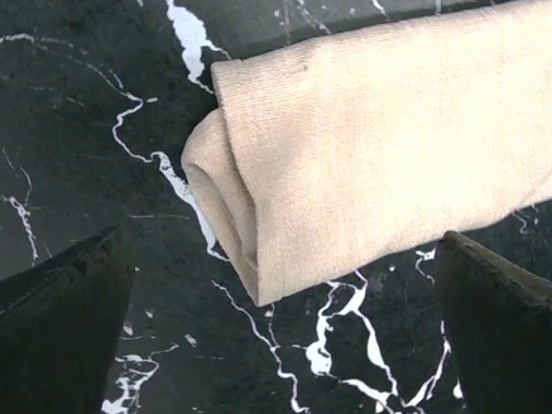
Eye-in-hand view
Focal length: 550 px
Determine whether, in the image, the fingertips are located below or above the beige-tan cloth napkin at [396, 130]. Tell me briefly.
In the image, the fingertips are below the beige-tan cloth napkin at [396, 130].

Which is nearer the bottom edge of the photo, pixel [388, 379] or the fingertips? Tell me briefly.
Pixel [388, 379] is nearer the bottom of the photo than the fingertips.

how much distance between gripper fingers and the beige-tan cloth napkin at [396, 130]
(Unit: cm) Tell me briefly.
The gap is 8.1 centimeters.

